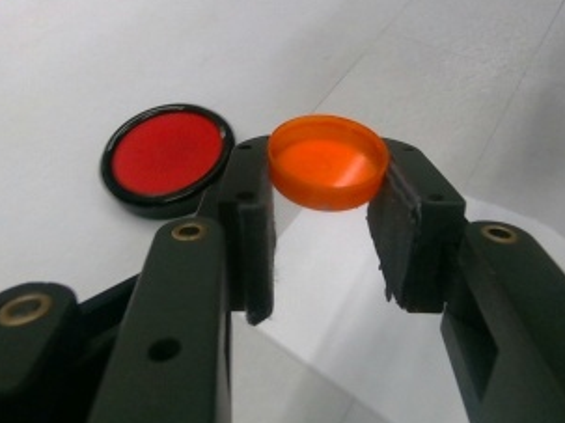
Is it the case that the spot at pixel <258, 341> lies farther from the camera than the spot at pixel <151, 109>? nope
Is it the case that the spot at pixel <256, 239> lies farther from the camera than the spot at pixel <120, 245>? nope
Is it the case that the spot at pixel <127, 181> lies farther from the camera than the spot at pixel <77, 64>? nope
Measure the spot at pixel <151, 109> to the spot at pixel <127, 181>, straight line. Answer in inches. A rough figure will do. about 2 inches
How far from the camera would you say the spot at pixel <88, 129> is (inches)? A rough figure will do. about 9 inches
